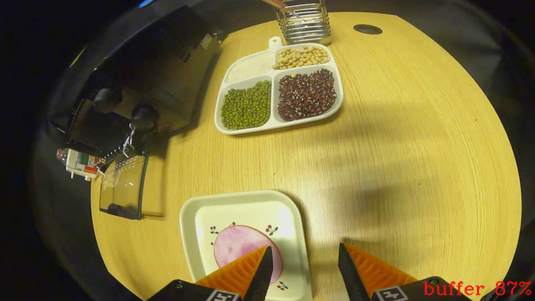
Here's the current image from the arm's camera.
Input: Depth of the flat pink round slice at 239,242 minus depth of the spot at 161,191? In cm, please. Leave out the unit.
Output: -8.5
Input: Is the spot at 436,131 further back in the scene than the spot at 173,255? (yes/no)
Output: no
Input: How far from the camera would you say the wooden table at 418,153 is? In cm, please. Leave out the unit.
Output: 12.7
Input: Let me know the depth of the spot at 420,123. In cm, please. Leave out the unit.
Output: 13.5
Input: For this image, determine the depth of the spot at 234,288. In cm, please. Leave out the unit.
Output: 7.2
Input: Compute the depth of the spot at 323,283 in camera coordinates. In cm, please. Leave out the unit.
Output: 11.8
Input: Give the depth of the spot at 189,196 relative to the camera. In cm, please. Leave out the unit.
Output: 21.3
